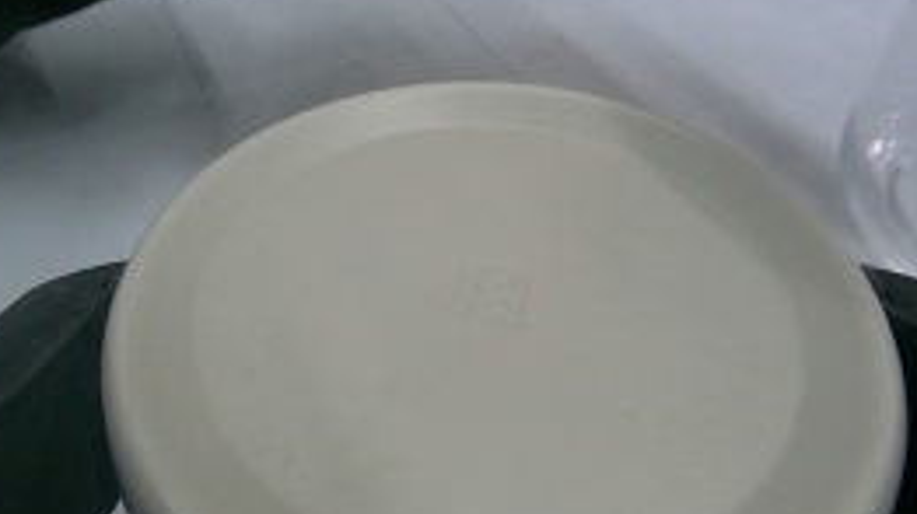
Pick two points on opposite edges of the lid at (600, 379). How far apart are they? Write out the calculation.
Actual size ≈ 7.2 cm
Edges: (103, 379), (901, 379)
Apparent size = 901 - 103 = 798 px
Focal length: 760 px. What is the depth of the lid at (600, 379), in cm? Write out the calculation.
Depth = focal length * actual size / apparent size = 760 * 7.2 / 798 = 6.9 cm
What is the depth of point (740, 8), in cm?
26.6
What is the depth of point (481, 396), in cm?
6.8
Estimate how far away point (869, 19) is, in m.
0.26
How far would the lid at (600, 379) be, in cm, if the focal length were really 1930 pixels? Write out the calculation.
Depth = focal length * actual size / apparent size = 1930 * 7.2 / 798 = 17.4 cm
